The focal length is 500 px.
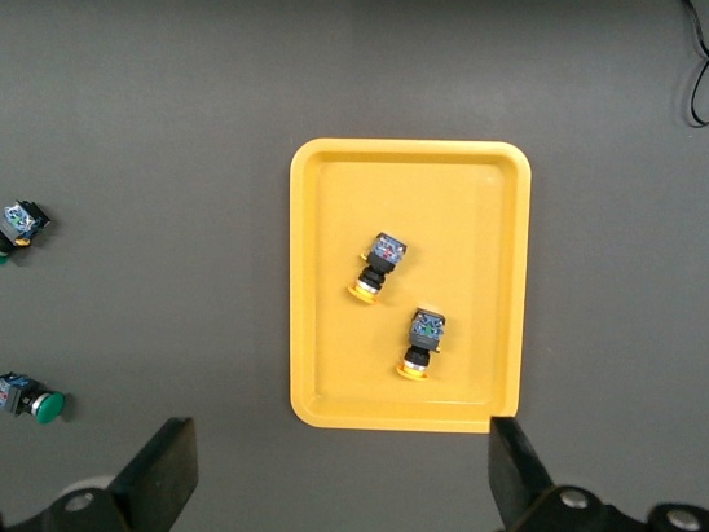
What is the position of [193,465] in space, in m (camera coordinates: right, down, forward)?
(-0.049, 0.061, 0.154)

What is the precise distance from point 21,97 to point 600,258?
2.332 ft

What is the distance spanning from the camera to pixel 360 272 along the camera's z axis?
1.949ft

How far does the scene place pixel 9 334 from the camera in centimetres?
63.8

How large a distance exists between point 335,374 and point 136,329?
0.832ft

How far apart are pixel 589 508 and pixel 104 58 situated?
0.660m

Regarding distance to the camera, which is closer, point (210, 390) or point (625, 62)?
point (625, 62)

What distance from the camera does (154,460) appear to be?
0.419 ft

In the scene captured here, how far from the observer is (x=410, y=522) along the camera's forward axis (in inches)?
24.86

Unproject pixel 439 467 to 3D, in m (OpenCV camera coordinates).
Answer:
(0.105, 0.250, 0.620)

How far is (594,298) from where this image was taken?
0.579m

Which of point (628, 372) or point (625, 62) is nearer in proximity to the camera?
point (625, 62)

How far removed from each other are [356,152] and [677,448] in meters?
0.523

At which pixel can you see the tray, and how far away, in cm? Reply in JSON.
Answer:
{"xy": [467, 203], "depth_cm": 57.5}

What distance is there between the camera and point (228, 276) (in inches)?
23.96

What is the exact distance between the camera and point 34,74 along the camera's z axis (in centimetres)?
59.3

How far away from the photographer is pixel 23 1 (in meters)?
0.583

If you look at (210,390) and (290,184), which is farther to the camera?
(210,390)
